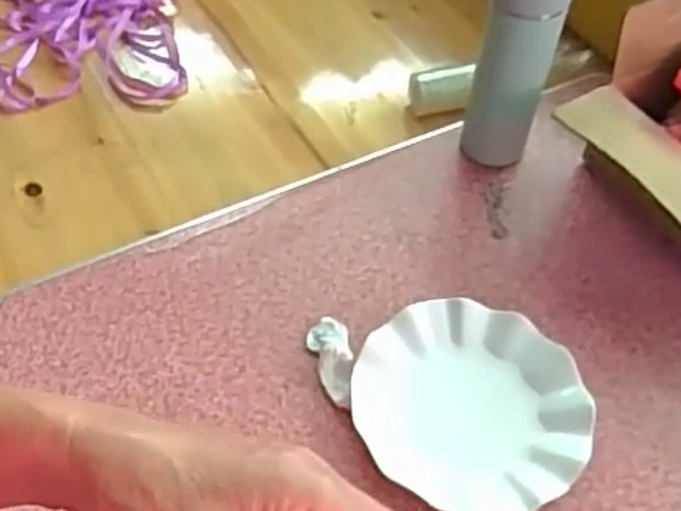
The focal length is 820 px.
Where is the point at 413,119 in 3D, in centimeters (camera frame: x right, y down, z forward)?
(8.0, -15.5, 94.7)

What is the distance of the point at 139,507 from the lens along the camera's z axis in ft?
0.958

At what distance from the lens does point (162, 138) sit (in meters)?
0.939

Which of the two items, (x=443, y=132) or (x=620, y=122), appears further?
(x=443, y=132)

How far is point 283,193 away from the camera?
83.6 cm

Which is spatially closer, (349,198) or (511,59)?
(511,59)

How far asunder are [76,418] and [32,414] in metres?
0.017

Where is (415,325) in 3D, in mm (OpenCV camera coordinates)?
(62, 60, 731)

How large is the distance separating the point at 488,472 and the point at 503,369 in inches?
3.77

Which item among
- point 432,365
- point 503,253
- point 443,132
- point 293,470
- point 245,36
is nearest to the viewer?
point 293,470

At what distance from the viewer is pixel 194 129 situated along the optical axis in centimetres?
95.4

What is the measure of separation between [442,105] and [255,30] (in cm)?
29.5

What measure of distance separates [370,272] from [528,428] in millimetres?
197

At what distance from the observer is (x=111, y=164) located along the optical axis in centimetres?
89.9

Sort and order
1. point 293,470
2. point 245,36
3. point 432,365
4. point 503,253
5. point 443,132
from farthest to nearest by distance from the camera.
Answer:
point 245,36, point 443,132, point 503,253, point 432,365, point 293,470

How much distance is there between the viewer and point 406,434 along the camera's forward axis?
26.37 inches

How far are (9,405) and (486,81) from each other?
1.910 feet

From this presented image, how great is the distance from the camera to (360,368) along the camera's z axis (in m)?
0.700

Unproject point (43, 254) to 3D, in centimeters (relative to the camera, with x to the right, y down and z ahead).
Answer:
(-30.5, -0.1, 81.7)

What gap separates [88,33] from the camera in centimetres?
103.0

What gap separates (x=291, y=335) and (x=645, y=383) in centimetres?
29.7

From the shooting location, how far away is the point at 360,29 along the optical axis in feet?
3.510

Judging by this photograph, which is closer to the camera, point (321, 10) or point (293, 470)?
point (293, 470)
